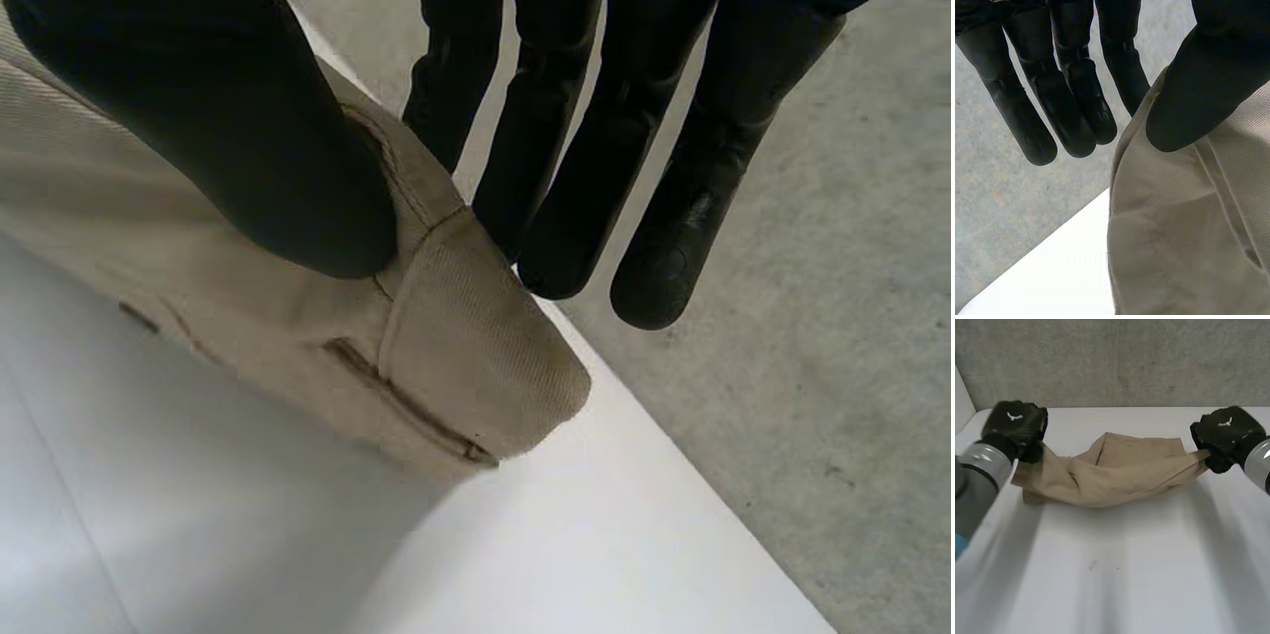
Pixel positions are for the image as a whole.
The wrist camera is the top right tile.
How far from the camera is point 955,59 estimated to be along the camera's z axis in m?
0.54

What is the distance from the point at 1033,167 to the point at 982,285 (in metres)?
0.31

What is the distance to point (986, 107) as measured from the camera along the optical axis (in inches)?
22.56

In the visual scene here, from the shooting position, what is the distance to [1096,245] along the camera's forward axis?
0.49 meters

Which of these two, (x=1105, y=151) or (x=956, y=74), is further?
(x=1105, y=151)

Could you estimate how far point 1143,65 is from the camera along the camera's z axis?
2.286ft

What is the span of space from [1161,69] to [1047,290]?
1.979 ft

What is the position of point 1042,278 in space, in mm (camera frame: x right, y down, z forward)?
(-137, 237, 497)

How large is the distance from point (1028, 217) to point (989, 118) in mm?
251

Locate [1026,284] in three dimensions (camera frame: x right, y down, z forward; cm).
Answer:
(-17.3, 25.7, 51.2)

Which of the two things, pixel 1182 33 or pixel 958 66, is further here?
pixel 1182 33

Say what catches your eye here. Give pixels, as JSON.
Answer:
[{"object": "tan shorts", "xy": [1206, 223]}]

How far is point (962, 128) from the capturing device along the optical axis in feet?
1.83

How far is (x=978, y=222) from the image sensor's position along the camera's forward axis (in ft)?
1.93

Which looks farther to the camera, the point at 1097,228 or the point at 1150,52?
the point at 1150,52

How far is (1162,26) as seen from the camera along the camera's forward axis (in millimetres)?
706

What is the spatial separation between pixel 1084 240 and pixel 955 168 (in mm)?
326

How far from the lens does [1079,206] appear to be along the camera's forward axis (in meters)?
0.67
